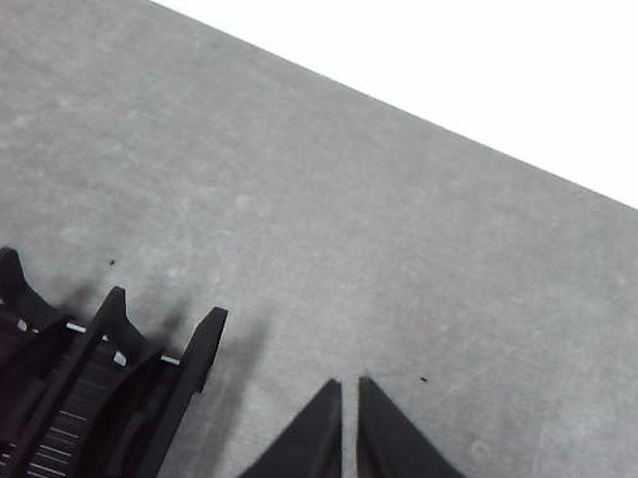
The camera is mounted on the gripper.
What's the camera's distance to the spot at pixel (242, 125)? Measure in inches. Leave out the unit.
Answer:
19.8
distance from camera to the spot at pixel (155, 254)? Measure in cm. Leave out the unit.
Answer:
39.8
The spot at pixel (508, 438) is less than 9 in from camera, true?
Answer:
No.
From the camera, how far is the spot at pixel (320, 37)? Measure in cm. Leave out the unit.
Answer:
55.8
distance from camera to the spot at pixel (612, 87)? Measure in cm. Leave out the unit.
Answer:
52.1
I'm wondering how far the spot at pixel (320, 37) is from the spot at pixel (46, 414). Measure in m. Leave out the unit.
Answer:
0.430
